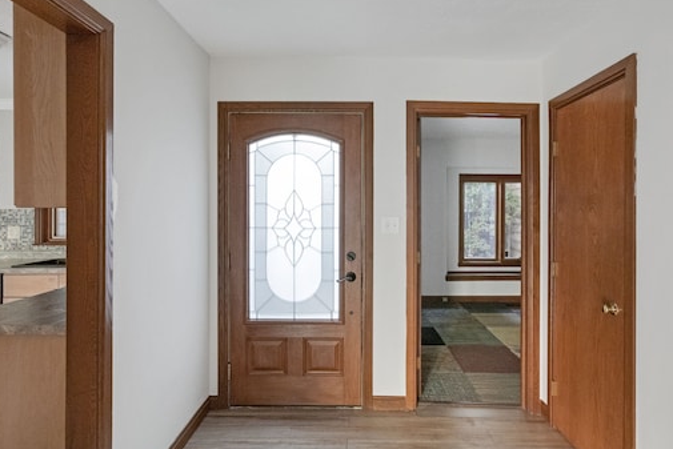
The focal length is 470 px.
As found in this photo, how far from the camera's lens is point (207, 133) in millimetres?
3272

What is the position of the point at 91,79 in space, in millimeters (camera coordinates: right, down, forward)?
(-957, -570, 1856)

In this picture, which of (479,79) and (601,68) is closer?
(601,68)

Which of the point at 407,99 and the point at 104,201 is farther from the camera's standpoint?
the point at 407,99

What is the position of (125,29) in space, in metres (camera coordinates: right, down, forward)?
(-0.93, -0.86, 2.08)

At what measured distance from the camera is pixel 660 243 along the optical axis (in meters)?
1.94

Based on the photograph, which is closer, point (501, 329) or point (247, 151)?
point (247, 151)

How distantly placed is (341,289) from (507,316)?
12.4ft

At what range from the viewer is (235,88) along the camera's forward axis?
10.8ft

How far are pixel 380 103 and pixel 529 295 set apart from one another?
171 centimetres

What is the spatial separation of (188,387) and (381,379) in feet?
4.20

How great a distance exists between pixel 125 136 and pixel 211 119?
4.15 feet

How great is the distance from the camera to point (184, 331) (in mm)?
2877

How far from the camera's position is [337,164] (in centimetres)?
331

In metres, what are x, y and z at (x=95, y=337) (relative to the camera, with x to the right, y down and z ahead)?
(-0.94, 0.44, 1.88)

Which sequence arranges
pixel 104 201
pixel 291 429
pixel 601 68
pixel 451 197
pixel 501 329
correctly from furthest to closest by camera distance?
pixel 451 197
pixel 501 329
pixel 291 429
pixel 601 68
pixel 104 201

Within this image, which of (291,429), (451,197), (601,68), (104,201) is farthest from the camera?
(451,197)

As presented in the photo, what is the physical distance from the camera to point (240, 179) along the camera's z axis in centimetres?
334

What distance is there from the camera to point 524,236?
10.8ft

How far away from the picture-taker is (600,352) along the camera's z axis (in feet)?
8.13

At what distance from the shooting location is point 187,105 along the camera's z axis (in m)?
2.87

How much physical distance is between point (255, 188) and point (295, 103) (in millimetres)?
666

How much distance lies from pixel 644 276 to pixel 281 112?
239 centimetres
